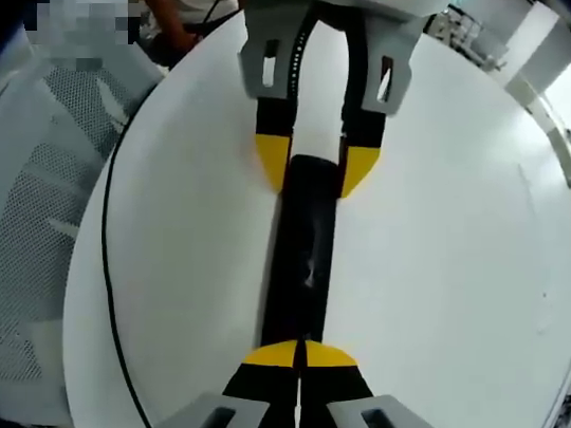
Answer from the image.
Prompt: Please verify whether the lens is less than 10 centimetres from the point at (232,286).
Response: no

